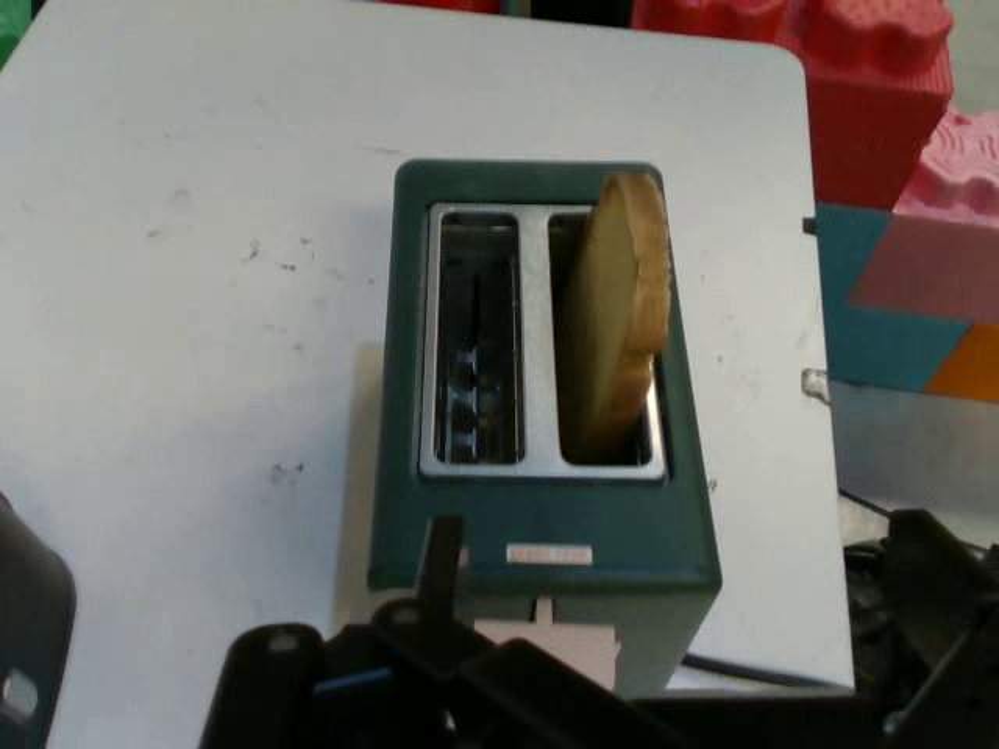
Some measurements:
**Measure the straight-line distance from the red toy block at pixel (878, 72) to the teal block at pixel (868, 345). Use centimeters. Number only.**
41.2

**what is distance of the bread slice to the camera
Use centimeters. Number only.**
37.4

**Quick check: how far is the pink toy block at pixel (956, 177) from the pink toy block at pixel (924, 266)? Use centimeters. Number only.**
10.5

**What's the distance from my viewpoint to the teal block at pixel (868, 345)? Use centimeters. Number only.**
119.1

